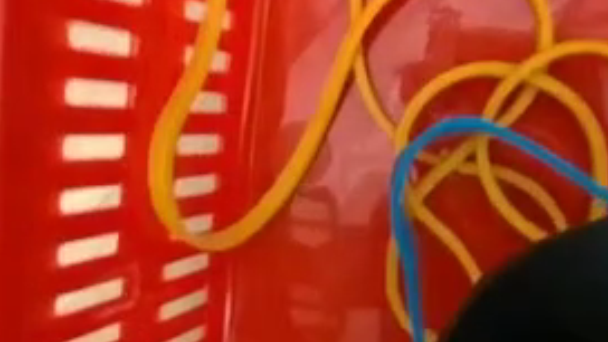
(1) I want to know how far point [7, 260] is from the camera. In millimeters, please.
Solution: 91
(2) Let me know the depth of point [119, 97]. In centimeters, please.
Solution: 10.6
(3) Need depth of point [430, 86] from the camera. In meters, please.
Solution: 0.121
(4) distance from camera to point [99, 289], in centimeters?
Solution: 10.7
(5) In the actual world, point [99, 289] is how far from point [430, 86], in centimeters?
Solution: 6.1
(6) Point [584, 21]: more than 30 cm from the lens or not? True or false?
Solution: false
